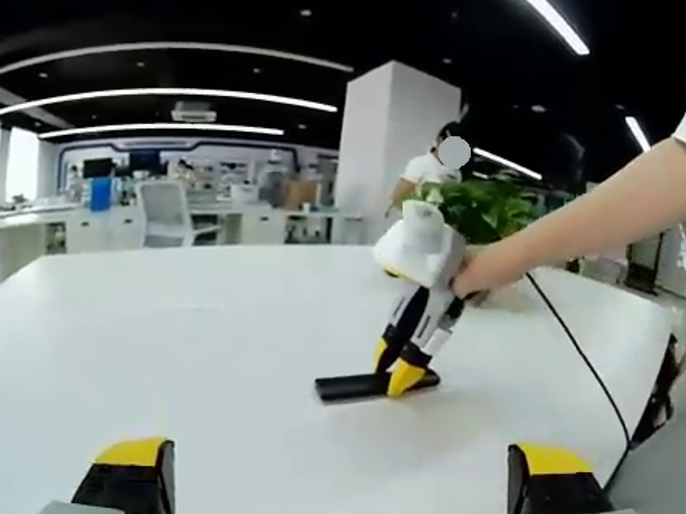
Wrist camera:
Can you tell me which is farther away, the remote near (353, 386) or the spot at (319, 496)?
The remote near (353, 386).

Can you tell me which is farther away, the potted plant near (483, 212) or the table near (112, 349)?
The potted plant.

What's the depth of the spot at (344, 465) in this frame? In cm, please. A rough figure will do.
About 23 centimeters.

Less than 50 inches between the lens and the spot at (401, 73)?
No.

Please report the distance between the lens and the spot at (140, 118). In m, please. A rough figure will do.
About 4.60 meters.

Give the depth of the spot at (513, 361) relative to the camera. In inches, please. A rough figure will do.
About 17 inches.

